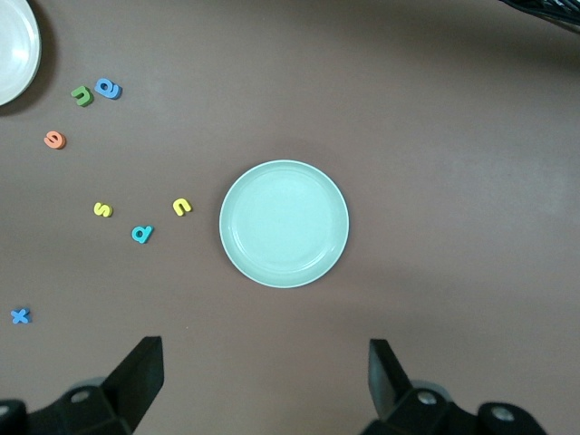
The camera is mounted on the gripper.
Looking at this photo, what's the depth of the spot at pixel (341, 413) (centimeters)? Leave out the unit. 61.0
Find the distance between the spot at pixel (349, 138) and the camera. Report lengths in centimeters. Leave out the unit. 54.9
Please report the distance between the lens and the spot at pixel (246, 362). Report lengths in centimeters. Leave out the unit. 59.5
The spot at pixel (488, 95) is how far from the camera (centimeters)? Leave out the unit. 54.4
How far apart are the spot at pixel (256, 78) and the spot at pixel (341, 413) in real space, point to point (centimeters)? Leave out the unit. 57.9
